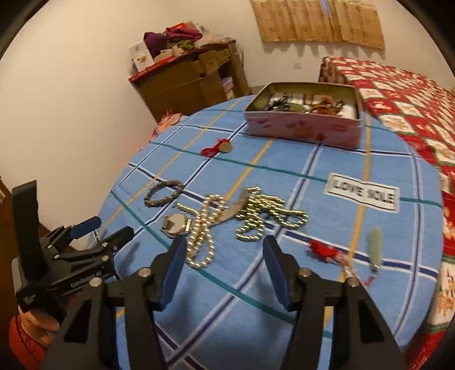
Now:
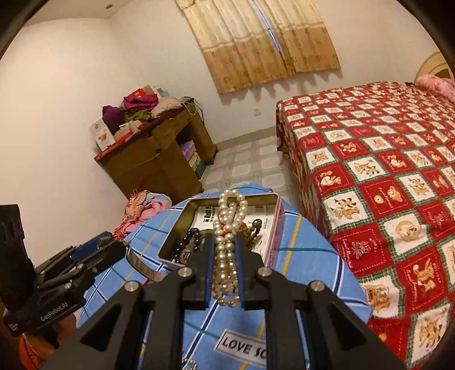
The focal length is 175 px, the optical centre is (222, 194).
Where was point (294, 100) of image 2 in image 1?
[341, 59]
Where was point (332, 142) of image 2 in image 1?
[380, 88]
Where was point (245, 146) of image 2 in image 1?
hidden
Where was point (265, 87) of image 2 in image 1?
[309, 45]
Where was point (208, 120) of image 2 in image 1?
[248, 63]
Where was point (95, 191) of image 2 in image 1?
[126, 111]
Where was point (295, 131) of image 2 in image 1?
[346, 75]
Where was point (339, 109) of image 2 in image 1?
[383, 74]
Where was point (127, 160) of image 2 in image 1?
[166, 81]
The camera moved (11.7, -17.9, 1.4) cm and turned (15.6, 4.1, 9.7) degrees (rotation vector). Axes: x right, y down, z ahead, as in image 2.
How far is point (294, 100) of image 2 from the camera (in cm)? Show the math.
Same point in image 1: (341, 59)
Lens distortion: too large to triangulate
Estimated depth: about 91.4 cm
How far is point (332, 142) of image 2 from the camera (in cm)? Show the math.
Same point in image 1: (380, 88)
Lens distortion: too large to triangulate
Estimated depth: about 42.0 cm
